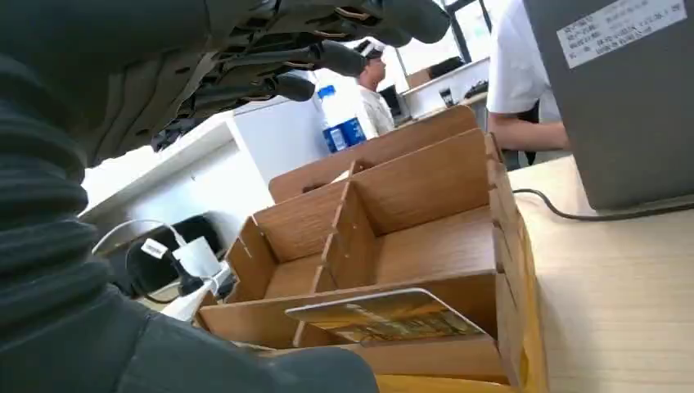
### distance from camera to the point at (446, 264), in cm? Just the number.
21.9

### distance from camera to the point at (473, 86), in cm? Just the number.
206.2

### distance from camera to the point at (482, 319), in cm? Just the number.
15.9

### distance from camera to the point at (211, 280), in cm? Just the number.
52.3

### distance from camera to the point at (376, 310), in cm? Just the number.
11.9

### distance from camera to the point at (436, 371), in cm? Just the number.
14.0

